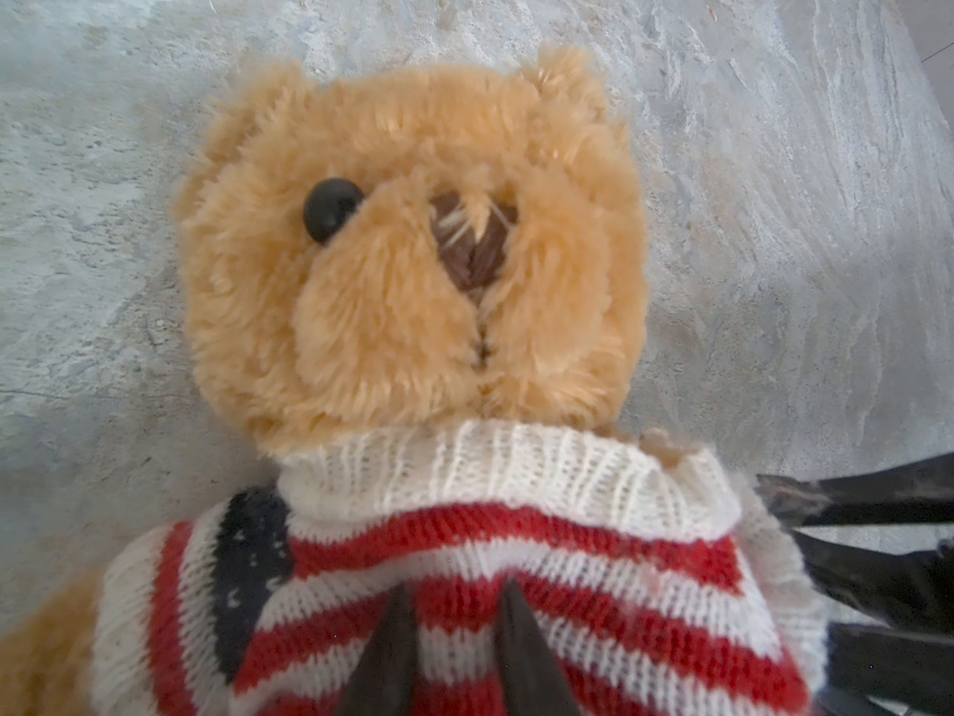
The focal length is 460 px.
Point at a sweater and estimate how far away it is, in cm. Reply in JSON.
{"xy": [651, 561], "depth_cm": 8.6}
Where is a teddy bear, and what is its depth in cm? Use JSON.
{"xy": [409, 215], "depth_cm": 9.1}
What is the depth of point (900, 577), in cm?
12.2
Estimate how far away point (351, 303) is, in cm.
8.8
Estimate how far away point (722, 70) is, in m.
0.306
